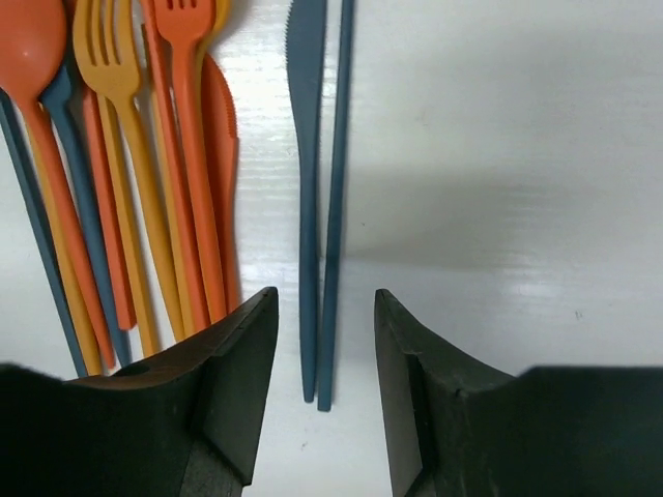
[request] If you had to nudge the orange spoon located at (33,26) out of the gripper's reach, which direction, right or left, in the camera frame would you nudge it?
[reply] left
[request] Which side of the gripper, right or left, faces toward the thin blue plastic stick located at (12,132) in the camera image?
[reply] left
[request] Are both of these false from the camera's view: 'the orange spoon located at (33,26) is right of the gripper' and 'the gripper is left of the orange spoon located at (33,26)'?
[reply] yes
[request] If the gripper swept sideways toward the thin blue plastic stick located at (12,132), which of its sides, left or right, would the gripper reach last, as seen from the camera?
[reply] left
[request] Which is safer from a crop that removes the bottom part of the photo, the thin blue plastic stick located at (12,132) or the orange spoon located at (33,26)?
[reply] the orange spoon
